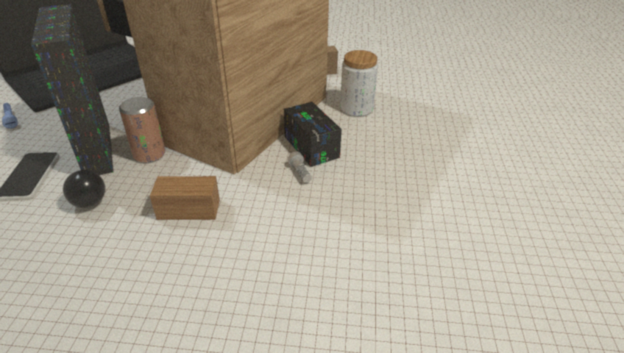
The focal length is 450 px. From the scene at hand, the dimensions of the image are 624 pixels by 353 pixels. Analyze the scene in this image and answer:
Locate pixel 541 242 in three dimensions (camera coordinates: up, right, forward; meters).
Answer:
(-0.112, 0.390, 0.767)

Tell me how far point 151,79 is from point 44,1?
24.07 inches

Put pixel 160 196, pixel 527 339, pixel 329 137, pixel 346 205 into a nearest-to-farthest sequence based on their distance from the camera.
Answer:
1. pixel 527 339
2. pixel 160 196
3. pixel 346 205
4. pixel 329 137

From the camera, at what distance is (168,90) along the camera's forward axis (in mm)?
867

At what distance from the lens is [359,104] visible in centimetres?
105.8

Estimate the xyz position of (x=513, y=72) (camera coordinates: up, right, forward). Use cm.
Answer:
(29.4, 56.8, 127.7)

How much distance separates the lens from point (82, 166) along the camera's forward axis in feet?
2.874

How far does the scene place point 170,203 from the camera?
779 mm

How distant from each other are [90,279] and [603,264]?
0.813 m

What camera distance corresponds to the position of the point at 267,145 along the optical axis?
0.976 metres

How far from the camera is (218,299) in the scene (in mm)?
672

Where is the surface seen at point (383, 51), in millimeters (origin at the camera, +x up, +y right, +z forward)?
(385, 218, 1387)

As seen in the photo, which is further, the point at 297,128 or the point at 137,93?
the point at 137,93

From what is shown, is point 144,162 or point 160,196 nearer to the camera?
point 160,196

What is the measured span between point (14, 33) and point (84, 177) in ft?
2.235

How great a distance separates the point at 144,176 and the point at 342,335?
1.682 feet

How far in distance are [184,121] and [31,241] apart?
0.337 meters

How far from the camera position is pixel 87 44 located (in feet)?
4.344

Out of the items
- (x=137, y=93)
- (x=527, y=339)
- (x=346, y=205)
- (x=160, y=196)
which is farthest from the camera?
(x=137, y=93)

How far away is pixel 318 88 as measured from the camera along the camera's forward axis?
1.103 metres

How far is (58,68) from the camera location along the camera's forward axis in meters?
0.756

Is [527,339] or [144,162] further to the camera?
[144,162]

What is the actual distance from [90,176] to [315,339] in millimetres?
487
